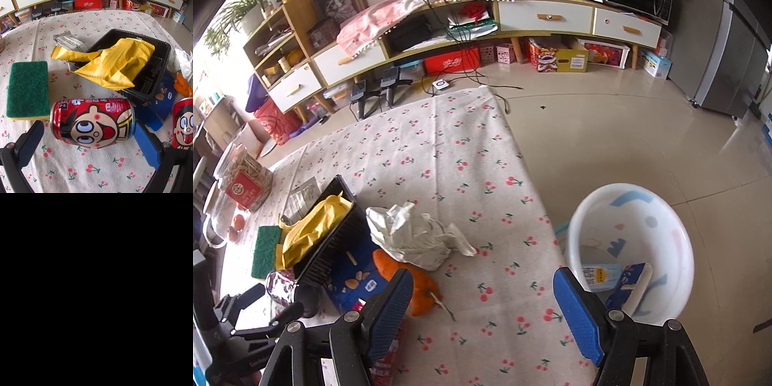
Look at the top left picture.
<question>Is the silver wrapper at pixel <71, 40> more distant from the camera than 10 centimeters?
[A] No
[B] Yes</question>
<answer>[B]</answer>
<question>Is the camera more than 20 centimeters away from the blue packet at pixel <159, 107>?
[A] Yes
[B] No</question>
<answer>[B]</answer>
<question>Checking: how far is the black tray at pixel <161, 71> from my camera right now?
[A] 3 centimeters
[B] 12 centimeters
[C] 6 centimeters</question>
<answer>[B]</answer>
